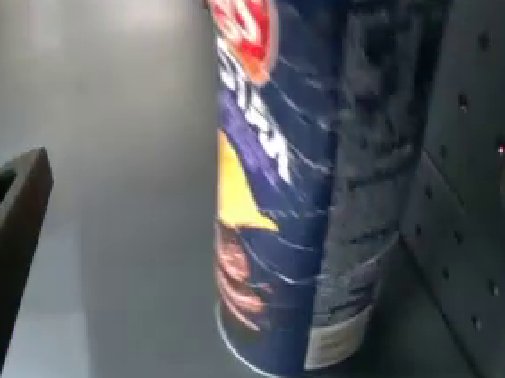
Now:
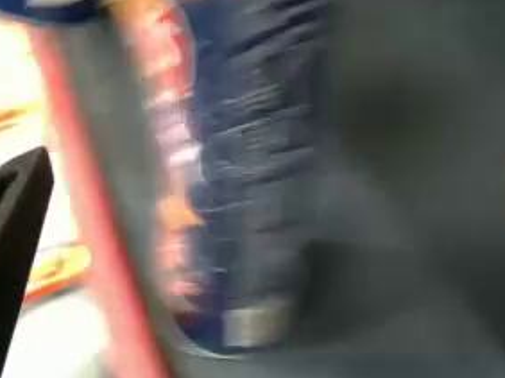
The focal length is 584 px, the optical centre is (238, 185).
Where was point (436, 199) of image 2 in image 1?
[173, 356]
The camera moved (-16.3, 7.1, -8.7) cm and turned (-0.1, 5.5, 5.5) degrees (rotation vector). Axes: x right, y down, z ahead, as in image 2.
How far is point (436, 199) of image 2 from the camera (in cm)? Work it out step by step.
In image 1: (173, 356)
Lens distortion: small
With the camera's turn undone = (173, 356) rotated by (0.1, -5.5, -5.5) degrees = (133, 366)
Parallax in x = 133 - 436 = -303 px
Pixels from centre = 133 - 238 = -105 px
Depth = (focal length * move right - pixels from centre * move ahead) / parallax = (584 * (-16.3) - (-105) * (-8.7)) / (-303) = (-9519.2 - 913.5) / (-303) = -10432.7 / (-303) = 34.4 cm
